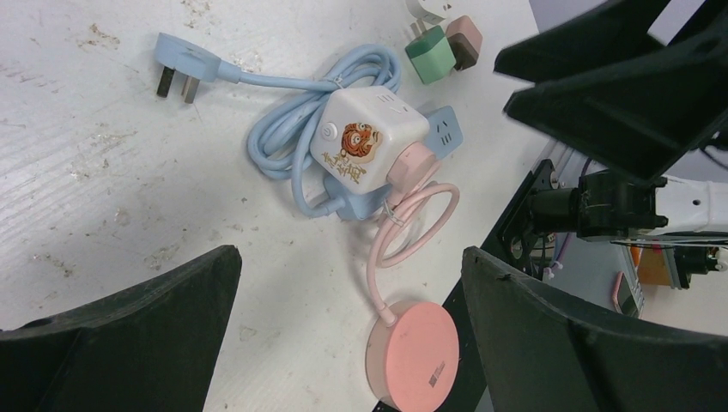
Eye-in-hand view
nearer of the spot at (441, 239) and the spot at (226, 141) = spot at (226, 141)
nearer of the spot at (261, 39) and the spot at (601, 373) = spot at (601, 373)
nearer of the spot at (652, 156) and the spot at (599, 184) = spot at (652, 156)
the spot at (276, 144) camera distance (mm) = 272
